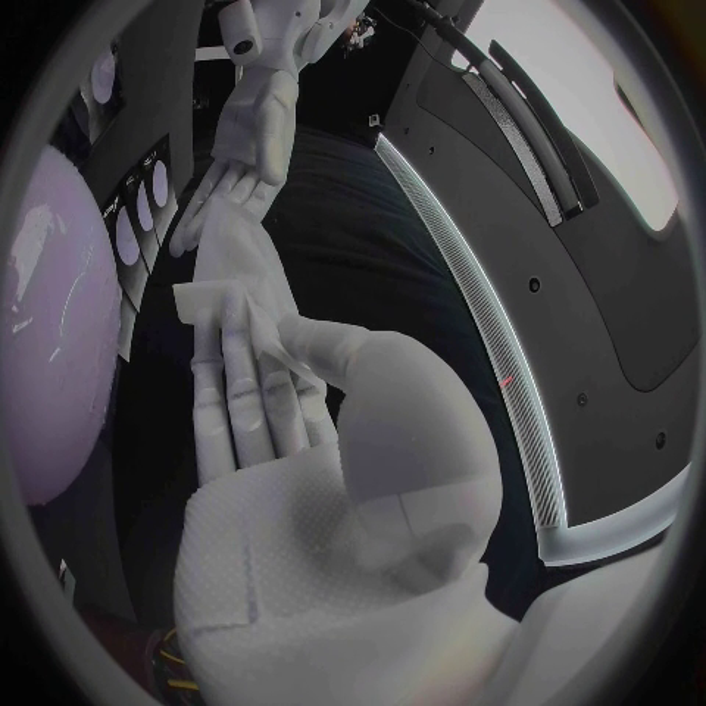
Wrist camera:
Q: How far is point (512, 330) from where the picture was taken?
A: The camera is 1075 mm from point (512, 330).
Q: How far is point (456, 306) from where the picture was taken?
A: The camera is 1290 mm from point (456, 306).
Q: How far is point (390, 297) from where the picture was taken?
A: The camera is 1001 mm from point (390, 297).
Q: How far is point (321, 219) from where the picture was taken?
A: The camera is 1030 mm from point (321, 219).
